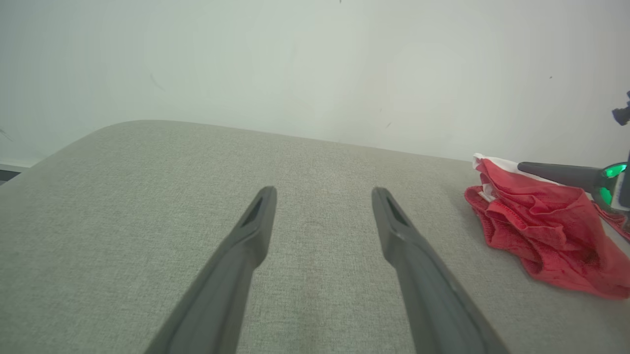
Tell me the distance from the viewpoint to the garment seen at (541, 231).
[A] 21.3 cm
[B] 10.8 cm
[A] 21.3 cm
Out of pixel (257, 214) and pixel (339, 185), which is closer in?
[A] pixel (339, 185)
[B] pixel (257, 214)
[B] pixel (257, 214)
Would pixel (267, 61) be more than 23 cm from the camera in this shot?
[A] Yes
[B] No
[A] Yes
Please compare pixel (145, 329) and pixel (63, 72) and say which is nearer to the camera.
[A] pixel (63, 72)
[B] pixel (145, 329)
[B] pixel (145, 329)
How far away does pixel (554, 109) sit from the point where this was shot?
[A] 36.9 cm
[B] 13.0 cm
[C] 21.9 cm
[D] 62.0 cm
[D] 62.0 cm
